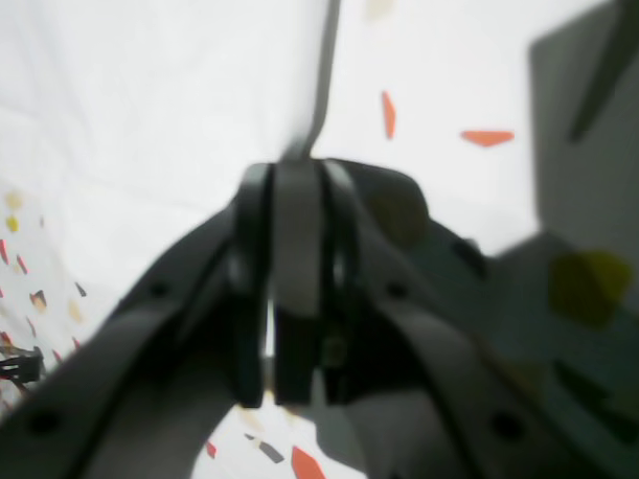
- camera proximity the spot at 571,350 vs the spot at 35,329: spot at 571,350
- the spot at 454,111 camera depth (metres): 0.09
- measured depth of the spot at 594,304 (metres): 0.09
